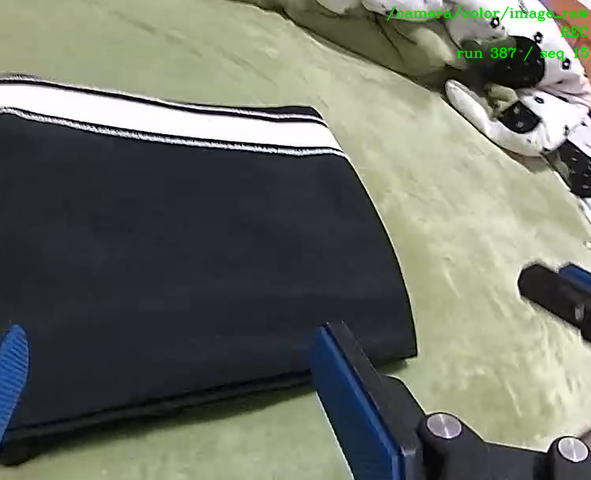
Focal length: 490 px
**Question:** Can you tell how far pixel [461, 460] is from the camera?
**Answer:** About 7.4 cm.

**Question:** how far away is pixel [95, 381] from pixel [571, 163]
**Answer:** About 112.6 cm.

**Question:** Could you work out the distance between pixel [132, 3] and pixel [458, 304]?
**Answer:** About 59.3 cm.

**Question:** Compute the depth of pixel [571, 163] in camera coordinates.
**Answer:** About 101.3 cm.

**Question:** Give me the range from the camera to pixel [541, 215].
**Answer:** About 78.0 cm.

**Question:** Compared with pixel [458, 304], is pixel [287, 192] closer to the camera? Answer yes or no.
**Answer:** Yes.

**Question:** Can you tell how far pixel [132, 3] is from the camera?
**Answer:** About 62.5 cm.

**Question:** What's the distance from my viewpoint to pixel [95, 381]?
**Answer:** About 22.1 cm.

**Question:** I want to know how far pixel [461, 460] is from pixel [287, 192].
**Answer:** About 32.5 cm.

